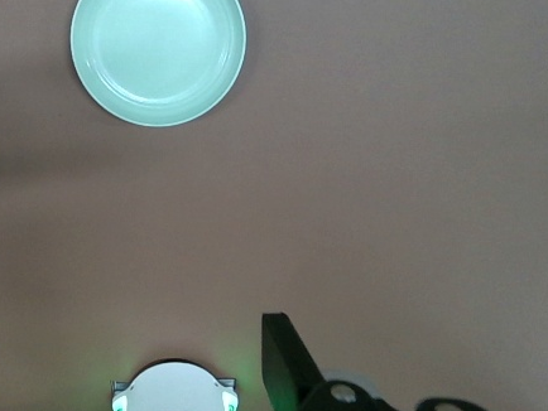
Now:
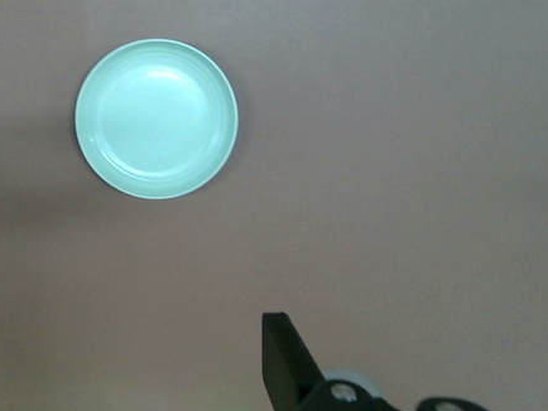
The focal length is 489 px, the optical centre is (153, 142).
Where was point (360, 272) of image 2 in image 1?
[375, 194]
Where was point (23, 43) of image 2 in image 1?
out of view
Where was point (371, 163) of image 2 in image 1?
[389, 79]
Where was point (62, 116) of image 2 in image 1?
[57, 42]
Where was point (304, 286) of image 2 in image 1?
[317, 210]
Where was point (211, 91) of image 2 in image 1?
[216, 6]
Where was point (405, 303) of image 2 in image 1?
[421, 222]
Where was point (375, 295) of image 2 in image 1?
[390, 216]
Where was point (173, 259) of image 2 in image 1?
[181, 187]
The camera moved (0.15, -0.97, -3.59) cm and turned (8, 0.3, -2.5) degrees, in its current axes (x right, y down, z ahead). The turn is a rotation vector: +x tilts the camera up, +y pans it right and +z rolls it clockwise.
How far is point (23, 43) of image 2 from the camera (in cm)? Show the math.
Match in image 1: out of view, so can't triangulate
Depth by eye ≈ 60.2 cm
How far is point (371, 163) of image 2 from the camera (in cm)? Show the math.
Match in image 1: (389, 79)
Lens distortion: small
Corrected for the turn = (389, 79) rotated by (-8, -0.3, 2.5) degrees = (385, 158)
Disparity in x = 385 − 371 = 14 px
Pixels from centre = 385 − 153 = 232 px
Depth = (focal length × move right − pixels from centre × move ahead) / disparity = (489 × 0.15 − 232 × (-3.59)) / 14 = (73.35 − (-832.88)) / 14 = 906.23 / 14 = 64.7 cm
